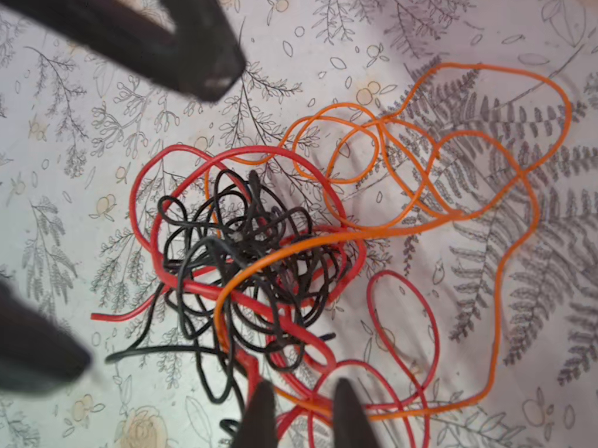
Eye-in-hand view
Q1. Taking depth into account, what's the distance between the spot at pixel column 126, row 234 and the spot at pixel column 515, row 98?
A1. 0.208 m

Q2. How far apart are the spot at pixel column 511, row 351 and the spot at pixel column 443, row 431 in real space, point to point?
A2. 0.038 m

Q3. How far is the spot at pixel column 579, row 163 from me, looking through this camera?
A3. 0.157 m

Q4. Say which is more distant from the camera: the spot at pixel column 443, row 431 or the spot at pixel column 126, row 234.
A4. the spot at pixel column 126, row 234

Q5. Work out how far the spot at pixel column 368, row 363 is from the spot at pixel column 579, row 163.
A5. 0.115 m

